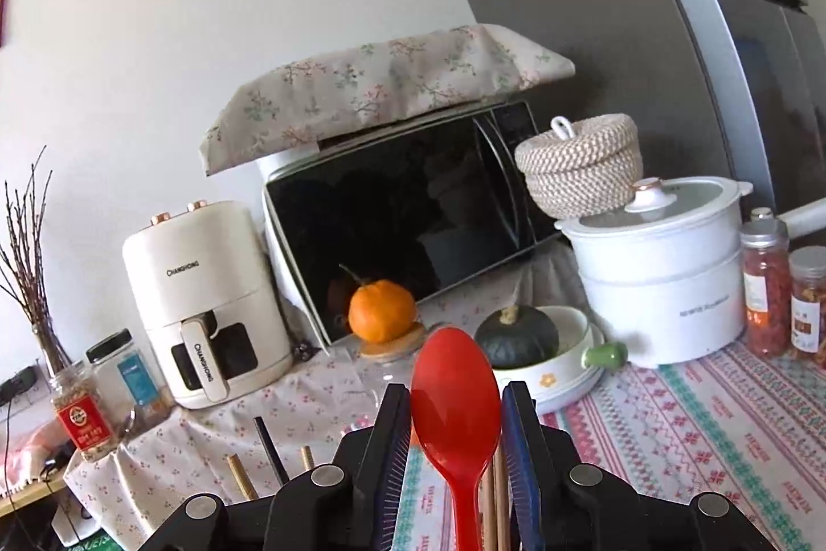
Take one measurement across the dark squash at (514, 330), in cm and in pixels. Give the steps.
Actual size ≈ 7.2 cm
Edge pixels: (507, 307), (526, 366)
Size in pixels = √((526 - 507)² + (366 - 307)²) = 62 px
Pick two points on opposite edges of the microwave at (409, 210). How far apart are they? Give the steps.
Actual size ≈ 25.5 cm
Edge pixels: (374, 137), (447, 288)
Size in pixels = √((447 - 374)² + (288 - 137)²) = 168 px
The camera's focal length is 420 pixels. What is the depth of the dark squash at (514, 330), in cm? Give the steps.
Distance from the camera = focal length · actual size / size in pixels = 420 · 7.2 / 62 = 48.8 cm
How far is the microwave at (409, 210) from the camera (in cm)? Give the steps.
Distance from the camera = focal length · actual size / size in pixels = 420 · 25.5 / 168 = 63.8 cm
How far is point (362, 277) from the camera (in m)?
0.590
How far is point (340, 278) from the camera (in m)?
0.575
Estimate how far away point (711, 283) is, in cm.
39.8
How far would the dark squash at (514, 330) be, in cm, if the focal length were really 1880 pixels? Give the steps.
Distance from the camera = focal length · actual size / size in pixels = 1880 · 7.2 / 62 = 218.3 cm
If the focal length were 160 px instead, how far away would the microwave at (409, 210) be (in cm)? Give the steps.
Distance from the camera = focal length · actual size / size in pixels = 160 · 25.5 / 168 = 24.3 cm
